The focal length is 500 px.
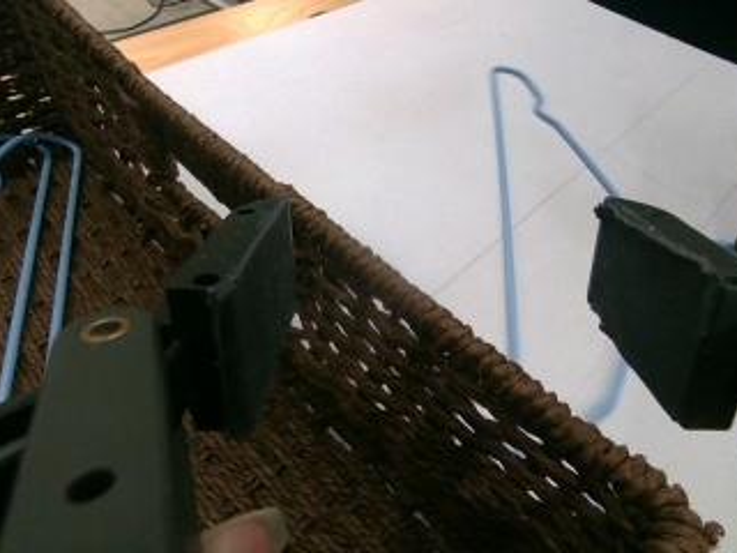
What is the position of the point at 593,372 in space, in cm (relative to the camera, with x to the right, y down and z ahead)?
(11.9, 5.0, 25.4)

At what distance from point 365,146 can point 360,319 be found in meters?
0.23

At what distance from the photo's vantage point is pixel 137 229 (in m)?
0.30

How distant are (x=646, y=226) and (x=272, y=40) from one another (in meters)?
0.43

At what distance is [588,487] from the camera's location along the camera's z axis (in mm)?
116

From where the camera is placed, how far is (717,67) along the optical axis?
1.536 ft

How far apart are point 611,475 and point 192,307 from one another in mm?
95

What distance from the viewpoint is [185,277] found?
0.08 m

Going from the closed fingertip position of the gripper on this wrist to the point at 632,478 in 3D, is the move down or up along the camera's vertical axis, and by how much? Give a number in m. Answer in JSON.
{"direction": "down", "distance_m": 0.049}

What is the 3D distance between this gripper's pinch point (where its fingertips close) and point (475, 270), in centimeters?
19.3

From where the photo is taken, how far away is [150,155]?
0.23 m

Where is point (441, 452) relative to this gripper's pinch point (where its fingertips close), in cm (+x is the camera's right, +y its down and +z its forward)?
(0.9, 6.2, 5.3)

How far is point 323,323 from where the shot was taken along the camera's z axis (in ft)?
0.60

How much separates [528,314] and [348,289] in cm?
14.9

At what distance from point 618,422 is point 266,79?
0.35m

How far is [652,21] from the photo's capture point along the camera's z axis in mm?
563

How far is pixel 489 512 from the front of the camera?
0.507 ft

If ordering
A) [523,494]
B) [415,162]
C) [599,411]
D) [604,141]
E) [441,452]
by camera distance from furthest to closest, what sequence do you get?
1. [604,141]
2. [415,162]
3. [599,411]
4. [441,452]
5. [523,494]

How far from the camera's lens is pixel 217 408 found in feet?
0.27

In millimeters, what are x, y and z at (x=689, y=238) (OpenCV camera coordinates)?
(59, -7, 86)

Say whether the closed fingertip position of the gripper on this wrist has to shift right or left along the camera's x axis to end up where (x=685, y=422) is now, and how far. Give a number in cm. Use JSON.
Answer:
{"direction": "right", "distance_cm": 4.0}

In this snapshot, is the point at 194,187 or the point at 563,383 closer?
the point at 563,383

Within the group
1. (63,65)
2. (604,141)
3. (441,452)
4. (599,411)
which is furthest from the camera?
(604,141)

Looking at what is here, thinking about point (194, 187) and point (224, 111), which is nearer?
point (194, 187)

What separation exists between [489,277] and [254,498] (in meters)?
0.17

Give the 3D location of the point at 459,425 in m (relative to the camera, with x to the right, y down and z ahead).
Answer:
(0.027, 0.044, 0.146)

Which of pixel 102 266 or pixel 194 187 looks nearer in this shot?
pixel 102 266
